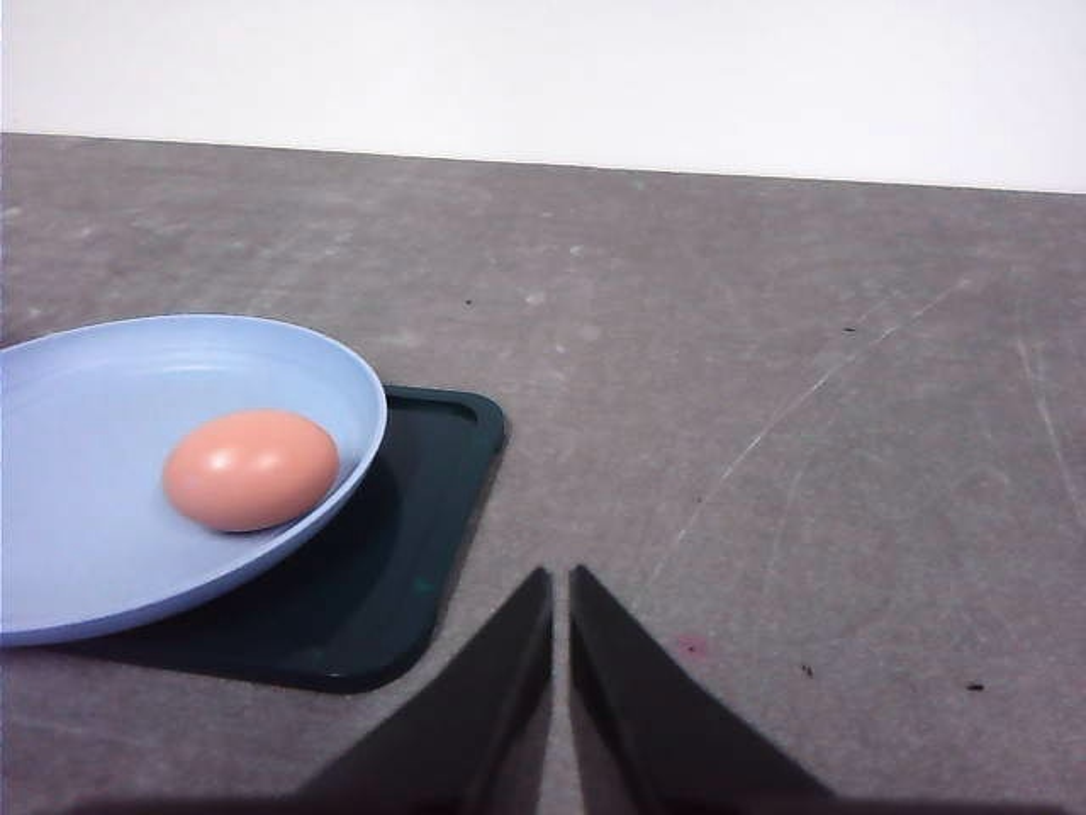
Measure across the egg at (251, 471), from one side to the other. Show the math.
Real size ≈ 4.3 cm
Edges: (251, 411), (251, 530)
Size in the image = 530 - 411 = 119 px
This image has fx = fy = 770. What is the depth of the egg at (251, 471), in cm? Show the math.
Depth = focal length × real size / size in the image = 770 × 4.3 / 119 = 27.8 cm
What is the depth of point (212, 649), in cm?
24.5
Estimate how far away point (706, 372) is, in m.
0.41
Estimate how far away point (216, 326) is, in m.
0.38
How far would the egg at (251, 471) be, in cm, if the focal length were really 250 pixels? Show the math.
Depth = focal length × real size / size in the image = 250 × 4.3 / 119 = 9.0 cm
